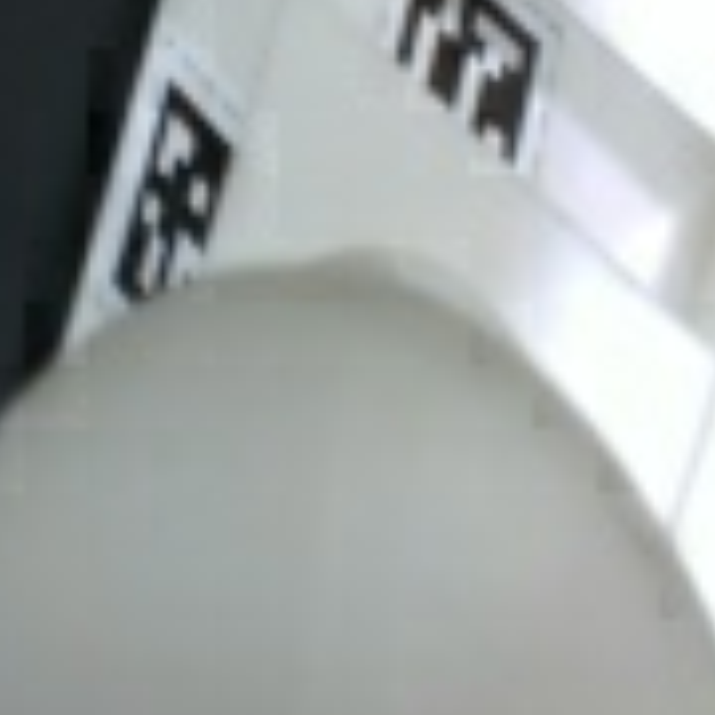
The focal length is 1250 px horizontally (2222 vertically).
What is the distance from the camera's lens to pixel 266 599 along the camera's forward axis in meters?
0.064

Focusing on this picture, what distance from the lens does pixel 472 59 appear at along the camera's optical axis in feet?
0.616

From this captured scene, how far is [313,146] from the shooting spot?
0.140 m

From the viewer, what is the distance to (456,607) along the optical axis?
0.064m

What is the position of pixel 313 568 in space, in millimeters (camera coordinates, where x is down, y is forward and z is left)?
(6, 64, 2)

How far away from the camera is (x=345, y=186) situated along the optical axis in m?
0.140

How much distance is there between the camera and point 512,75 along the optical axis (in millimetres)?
189

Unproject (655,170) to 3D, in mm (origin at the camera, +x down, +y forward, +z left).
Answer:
(-16, 193, -45)

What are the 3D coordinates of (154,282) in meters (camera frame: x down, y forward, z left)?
(-0.006, 0.186, 0.030)

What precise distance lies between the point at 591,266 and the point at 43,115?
0.318 feet

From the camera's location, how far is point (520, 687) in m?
0.063

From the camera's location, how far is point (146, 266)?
0.187 meters

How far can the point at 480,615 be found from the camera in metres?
0.064

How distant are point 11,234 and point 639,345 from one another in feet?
0.346
